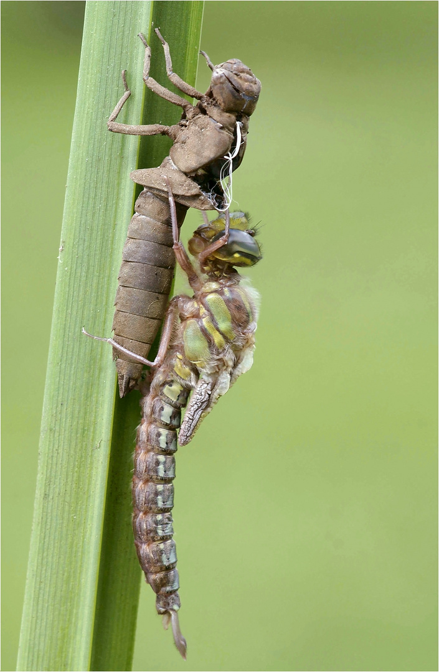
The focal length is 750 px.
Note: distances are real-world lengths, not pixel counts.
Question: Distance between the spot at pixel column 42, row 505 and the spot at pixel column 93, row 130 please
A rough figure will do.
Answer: 3 cm

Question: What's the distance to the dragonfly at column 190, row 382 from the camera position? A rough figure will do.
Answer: 8 cm

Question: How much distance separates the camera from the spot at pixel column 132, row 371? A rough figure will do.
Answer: 7 cm

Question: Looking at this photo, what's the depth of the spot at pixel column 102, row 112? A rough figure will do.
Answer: 7 cm

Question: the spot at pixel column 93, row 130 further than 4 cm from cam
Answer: Yes

